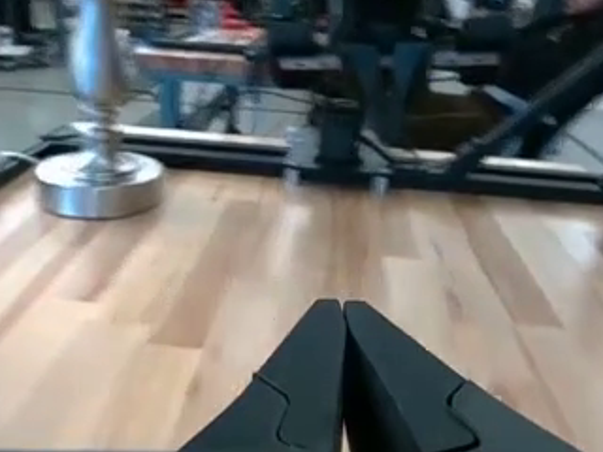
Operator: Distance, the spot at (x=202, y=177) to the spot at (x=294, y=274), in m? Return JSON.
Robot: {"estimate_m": 0.260}
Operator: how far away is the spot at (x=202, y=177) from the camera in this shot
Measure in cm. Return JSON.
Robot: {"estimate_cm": 73.5}
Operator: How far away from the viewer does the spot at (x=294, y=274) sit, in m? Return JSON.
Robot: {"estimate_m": 0.522}
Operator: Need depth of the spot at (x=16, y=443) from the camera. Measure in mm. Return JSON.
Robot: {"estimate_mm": 317}
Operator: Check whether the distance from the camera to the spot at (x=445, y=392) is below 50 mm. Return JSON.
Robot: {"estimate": false}
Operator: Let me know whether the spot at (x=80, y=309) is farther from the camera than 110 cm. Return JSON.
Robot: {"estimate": false}
